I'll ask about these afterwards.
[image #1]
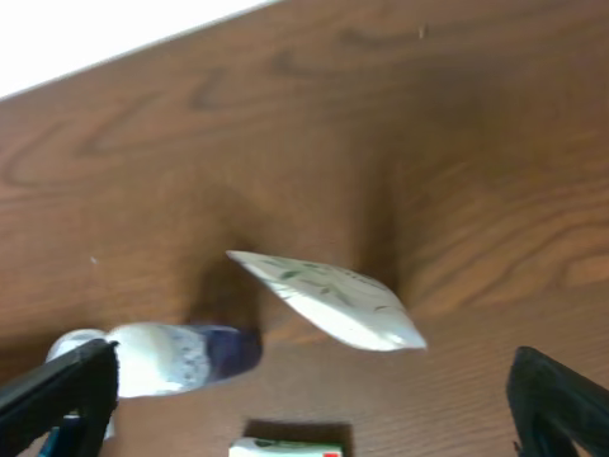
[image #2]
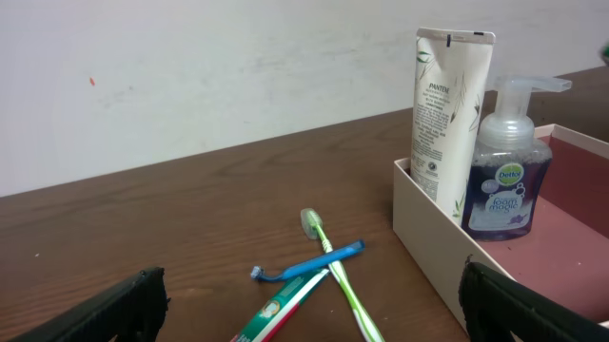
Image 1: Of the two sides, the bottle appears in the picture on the left.
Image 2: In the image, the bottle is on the right.
